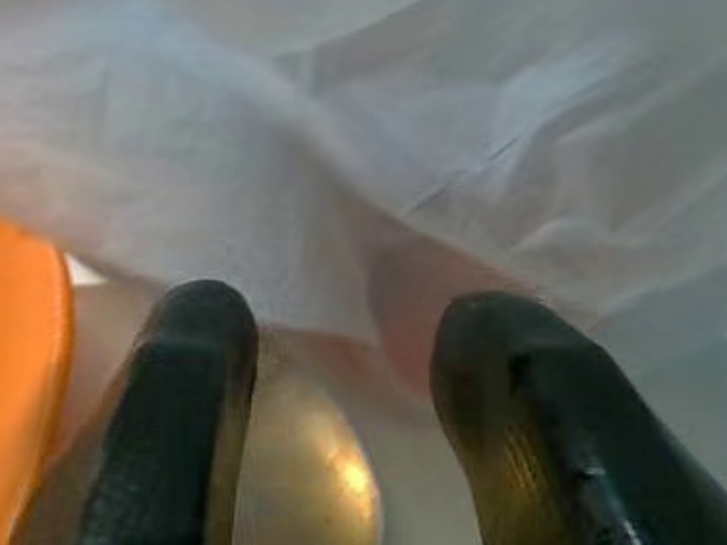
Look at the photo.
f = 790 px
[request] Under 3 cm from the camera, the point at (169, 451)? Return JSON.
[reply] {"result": false}
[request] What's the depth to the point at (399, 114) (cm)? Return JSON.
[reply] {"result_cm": 11}
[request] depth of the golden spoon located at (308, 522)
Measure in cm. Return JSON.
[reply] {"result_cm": 13}
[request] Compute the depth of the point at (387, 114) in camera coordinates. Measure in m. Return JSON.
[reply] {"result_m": 0.11}
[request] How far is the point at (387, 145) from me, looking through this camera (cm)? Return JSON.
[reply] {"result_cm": 12}
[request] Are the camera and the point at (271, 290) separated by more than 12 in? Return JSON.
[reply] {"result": false}
